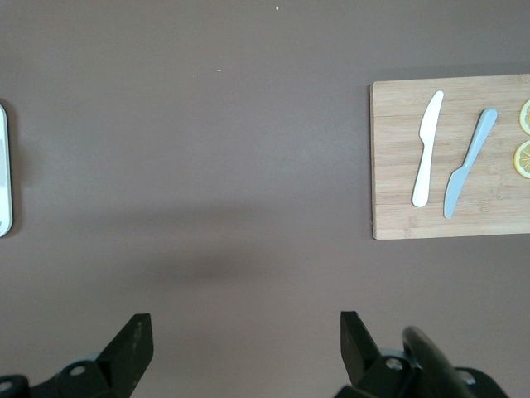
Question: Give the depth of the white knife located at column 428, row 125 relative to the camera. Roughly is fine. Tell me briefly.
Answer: Measured from the camera, the white knife located at column 428, row 125 is 475 millimetres away.

